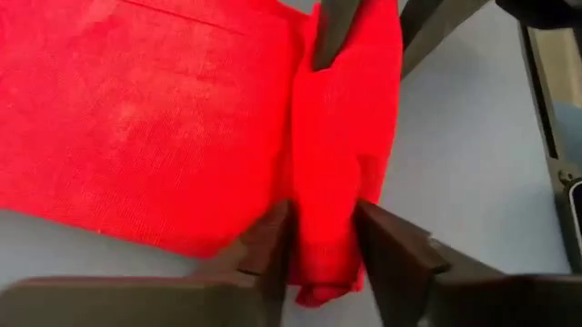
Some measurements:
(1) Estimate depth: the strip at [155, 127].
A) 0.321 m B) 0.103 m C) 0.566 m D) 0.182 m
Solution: B
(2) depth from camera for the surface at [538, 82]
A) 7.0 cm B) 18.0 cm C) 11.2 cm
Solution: B
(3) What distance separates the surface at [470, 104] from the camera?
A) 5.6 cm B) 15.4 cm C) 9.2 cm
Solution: B
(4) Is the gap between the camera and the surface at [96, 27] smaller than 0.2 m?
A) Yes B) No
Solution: A
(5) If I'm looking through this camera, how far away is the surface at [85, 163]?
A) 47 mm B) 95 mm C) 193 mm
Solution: B
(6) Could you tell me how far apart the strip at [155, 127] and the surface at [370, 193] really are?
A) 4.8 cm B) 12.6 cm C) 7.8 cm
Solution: C
